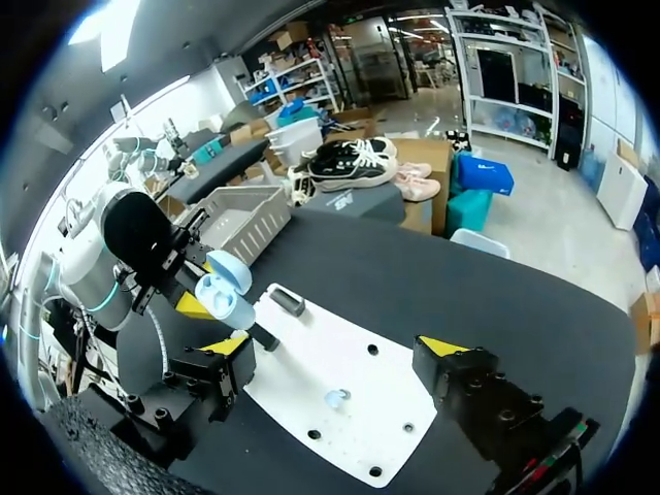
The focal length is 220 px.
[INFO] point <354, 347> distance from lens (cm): 24
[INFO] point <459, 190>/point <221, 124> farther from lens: point <221, 124>
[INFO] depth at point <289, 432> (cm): 20
